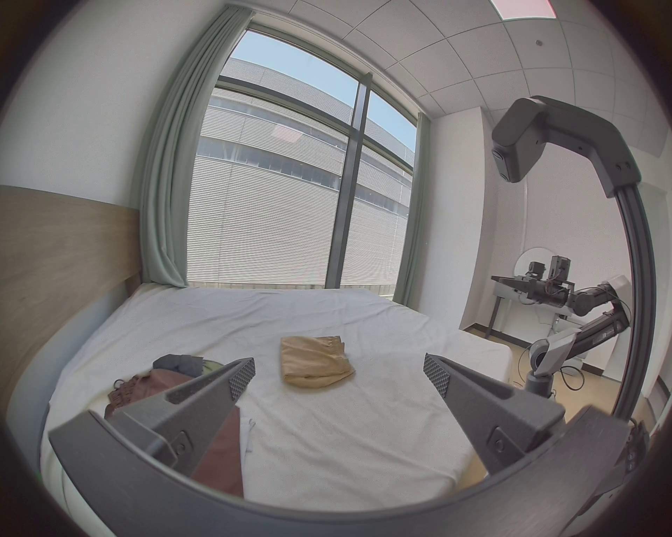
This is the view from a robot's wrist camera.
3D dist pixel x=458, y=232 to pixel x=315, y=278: 1.7 metres
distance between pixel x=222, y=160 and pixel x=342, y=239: 1.2 metres
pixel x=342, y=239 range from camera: 1.7 metres
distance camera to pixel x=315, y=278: 1.8 metres
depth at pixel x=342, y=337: 0.8 metres
